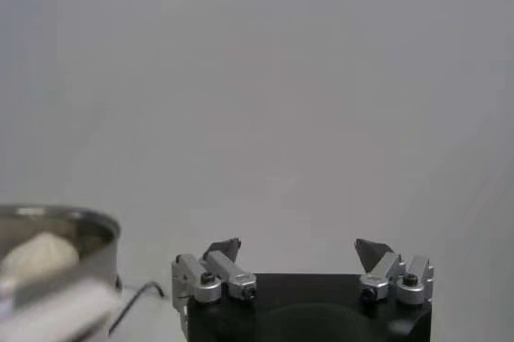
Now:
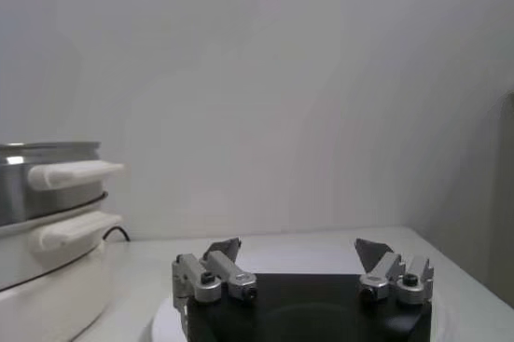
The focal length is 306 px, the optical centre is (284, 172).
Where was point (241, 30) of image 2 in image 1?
[331, 82]
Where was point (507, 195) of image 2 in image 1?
out of view
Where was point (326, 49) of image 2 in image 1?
[443, 121]
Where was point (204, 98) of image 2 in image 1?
[272, 158]
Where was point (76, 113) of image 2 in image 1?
[136, 150]
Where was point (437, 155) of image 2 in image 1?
out of view
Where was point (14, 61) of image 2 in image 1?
[91, 88]
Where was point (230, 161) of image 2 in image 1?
[290, 240]
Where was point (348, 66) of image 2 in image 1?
[473, 148]
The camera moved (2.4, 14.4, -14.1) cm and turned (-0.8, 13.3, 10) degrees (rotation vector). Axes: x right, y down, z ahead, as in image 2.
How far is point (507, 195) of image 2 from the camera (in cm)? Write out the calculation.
Match in image 1: out of view, so can't triangulate
Estimated depth ≈ 68.7 cm
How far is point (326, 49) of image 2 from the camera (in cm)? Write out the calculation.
Match in image 1: (443, 121)
Lens distortion: small
Corrected for the turn = (443, 121) rotated by (0.8, -13.3, -10) degrees = (351, 102)
Parallax in y = 102 - 49 = 53 px
Pixels from centre = 102 - 172 = -70 px
Depth = (focal length * move down - pixels from centre * move ahead) / parallax = (306 * 14.4 - (-70) * (-14.1)) / 53 = (4406.4 - 987) / 53 = 3419.4 / 53 = 64.5 cm
